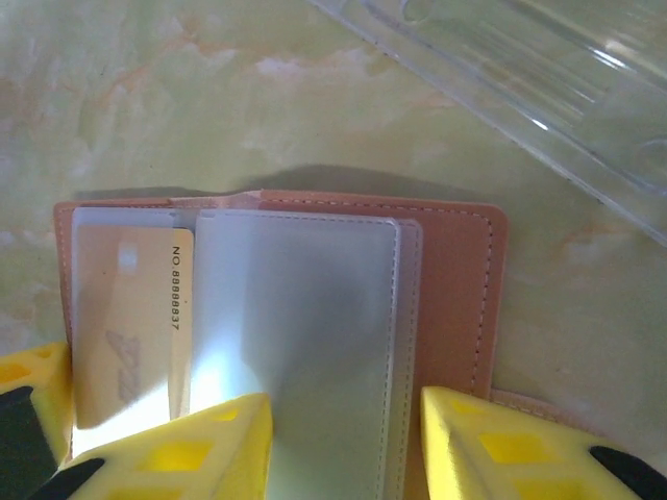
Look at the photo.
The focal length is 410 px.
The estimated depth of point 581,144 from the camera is 8.4 centimetres.
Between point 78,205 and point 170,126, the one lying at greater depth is point 78,205.
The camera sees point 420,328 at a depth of 9.4 centimetres.
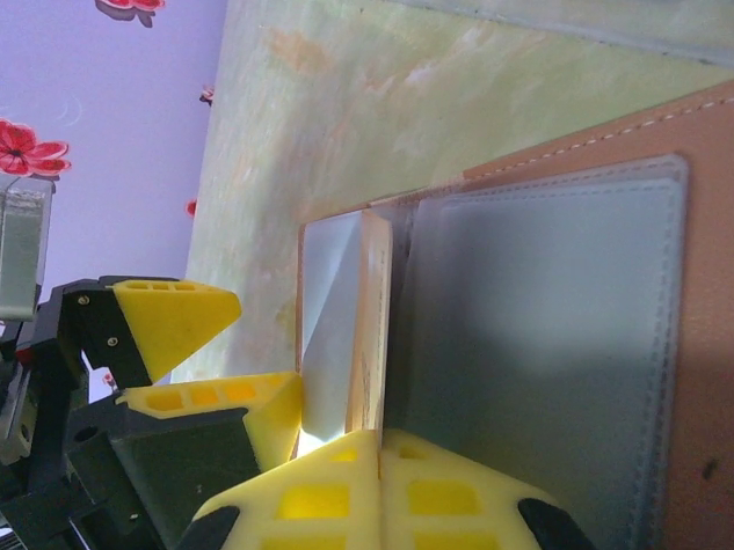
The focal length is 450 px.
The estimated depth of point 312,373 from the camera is 16.7 centimetres.
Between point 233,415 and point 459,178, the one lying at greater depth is point 233,415.
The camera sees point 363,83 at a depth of 17.9 centimetres.
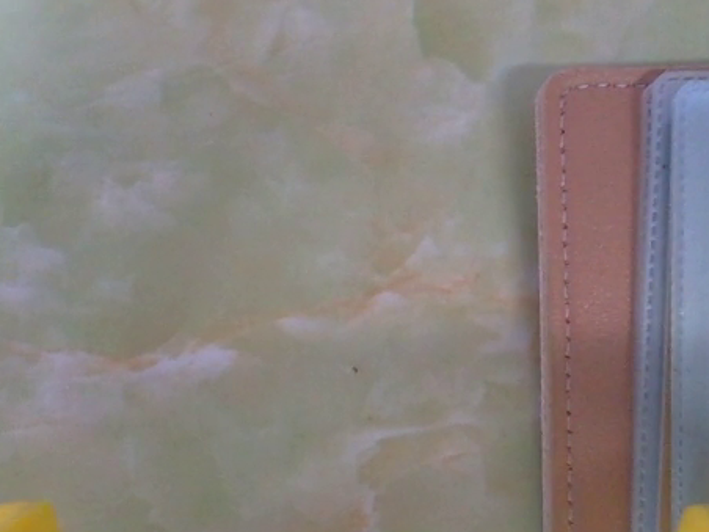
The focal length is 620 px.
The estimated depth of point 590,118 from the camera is 9.8 centimetres.
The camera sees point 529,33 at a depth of 10.9 centimetres.
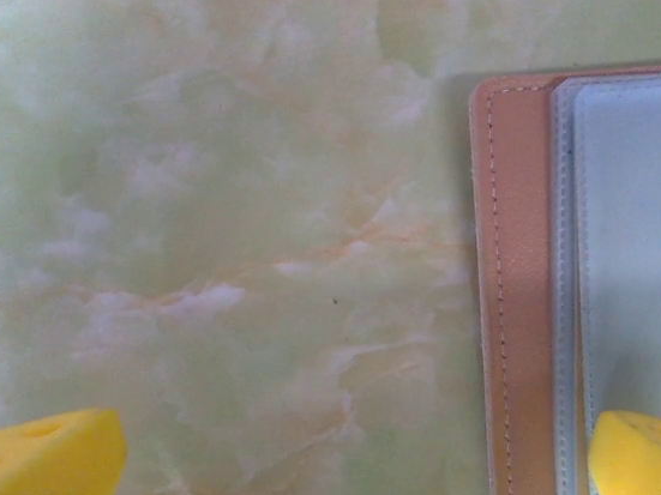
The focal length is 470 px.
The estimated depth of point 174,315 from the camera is 10.6 centimetres.
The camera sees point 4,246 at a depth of 11.0 centimetres.
